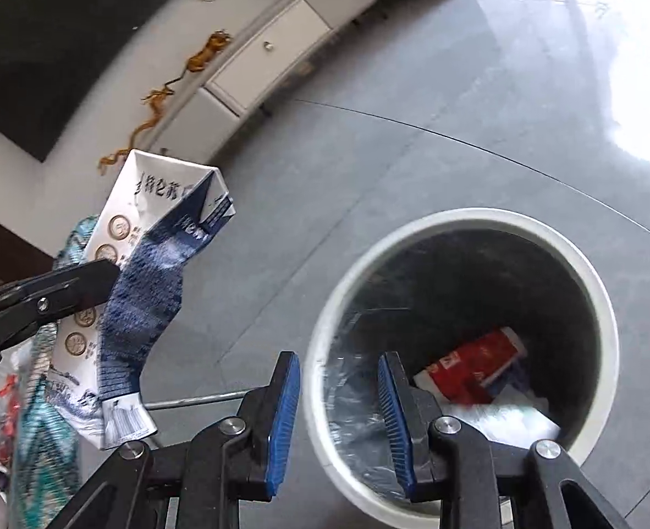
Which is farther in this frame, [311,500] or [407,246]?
[311,500]

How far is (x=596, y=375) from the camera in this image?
15.7 centimetres

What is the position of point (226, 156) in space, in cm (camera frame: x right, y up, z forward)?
(-49.0, 53.7, 157.0)

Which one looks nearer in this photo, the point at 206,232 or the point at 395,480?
the point at 206,232

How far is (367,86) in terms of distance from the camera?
3.563 ft

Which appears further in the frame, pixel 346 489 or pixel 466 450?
pixel 346 489

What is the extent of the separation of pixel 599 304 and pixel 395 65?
1.16 metres

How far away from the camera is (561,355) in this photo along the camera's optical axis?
252 mm

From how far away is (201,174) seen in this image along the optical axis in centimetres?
13.8

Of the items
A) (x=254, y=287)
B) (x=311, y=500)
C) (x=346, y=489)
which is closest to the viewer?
(x=346, y=489)

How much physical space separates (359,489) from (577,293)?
8.49 inches

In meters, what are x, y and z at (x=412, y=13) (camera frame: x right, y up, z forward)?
(0.395, 1.188, 1.234)

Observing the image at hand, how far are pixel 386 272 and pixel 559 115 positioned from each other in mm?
588

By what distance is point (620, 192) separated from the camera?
1.310ft

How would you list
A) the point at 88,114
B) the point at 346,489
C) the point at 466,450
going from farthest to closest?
the point at 88,114 → the point at 346,489 → the point at 466,450

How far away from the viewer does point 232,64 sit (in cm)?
123.6

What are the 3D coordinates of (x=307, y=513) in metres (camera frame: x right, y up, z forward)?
(-0.035, -0.441, 0.482)

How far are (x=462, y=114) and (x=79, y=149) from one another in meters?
1.67

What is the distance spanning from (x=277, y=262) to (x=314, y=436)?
0.66 meters

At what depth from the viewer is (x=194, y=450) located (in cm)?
7.0

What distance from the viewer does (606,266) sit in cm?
37.7

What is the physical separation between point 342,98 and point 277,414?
125.5cm

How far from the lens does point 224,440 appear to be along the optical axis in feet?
0.24
